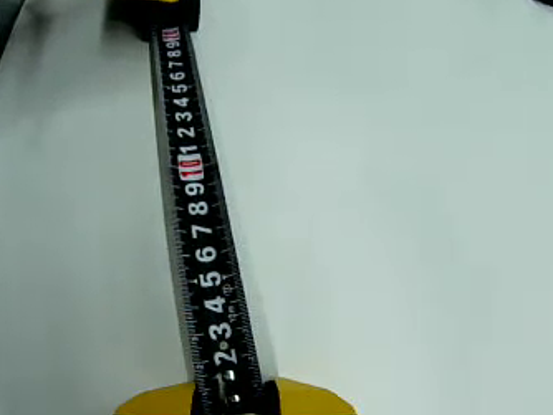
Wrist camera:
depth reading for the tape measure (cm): 11.8
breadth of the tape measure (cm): 2.4
